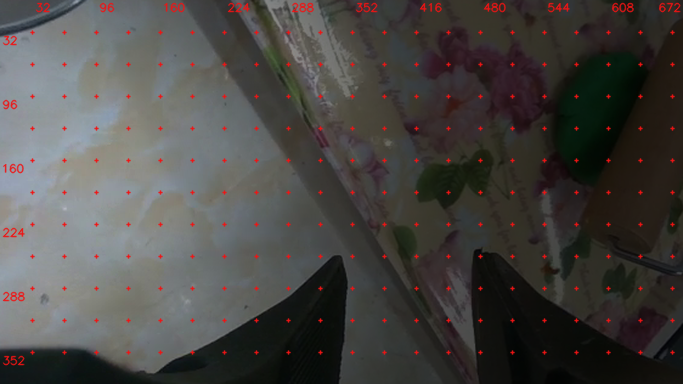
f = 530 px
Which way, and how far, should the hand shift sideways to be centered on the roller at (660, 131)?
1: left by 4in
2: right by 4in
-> 2: right by 4in
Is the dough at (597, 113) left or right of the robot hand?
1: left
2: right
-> 2: right
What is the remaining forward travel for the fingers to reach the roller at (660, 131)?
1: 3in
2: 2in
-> 1: 3in
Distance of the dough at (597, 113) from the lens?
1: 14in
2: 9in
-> 2: 9in
